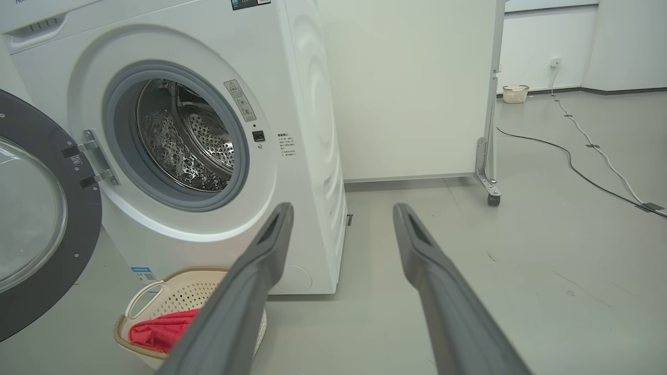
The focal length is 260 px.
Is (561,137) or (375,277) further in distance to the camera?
(561,137)

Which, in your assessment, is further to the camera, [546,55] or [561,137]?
[546,55]

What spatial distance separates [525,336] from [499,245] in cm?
32.3

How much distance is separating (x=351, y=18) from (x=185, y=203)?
0.778 m

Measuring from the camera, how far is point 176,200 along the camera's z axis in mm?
599

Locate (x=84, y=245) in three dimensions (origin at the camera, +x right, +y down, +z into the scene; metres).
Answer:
(-0.504, 0.087, 0.514)

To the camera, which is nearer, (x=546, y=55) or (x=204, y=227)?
(x=204, y=227)

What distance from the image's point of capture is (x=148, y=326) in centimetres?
49.3

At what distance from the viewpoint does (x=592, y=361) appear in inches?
17.91

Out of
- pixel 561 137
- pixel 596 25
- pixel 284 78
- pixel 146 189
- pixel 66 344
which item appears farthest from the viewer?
pixel 596 25

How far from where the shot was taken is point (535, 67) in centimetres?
253.0

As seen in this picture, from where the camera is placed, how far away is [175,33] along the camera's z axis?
42.2 cm

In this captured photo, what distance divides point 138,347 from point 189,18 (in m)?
0.574

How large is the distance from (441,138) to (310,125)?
2.278 ft

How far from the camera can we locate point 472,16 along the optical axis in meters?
0.807

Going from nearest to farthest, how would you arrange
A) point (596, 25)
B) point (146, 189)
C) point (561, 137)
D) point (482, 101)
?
point (146, 189)
point (482, 101)
point (561, 137)
point (596, 25)

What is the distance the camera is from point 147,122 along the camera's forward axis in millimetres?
624

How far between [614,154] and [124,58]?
1.959 m

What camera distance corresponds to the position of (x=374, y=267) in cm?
77.5

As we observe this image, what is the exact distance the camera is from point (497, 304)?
600mm

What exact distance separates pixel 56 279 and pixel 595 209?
152.8 cm

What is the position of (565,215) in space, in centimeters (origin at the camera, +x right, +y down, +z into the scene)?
(83.1, 4.4, 86.6)

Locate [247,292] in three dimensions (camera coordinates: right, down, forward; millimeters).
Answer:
(-23, 25, 73)
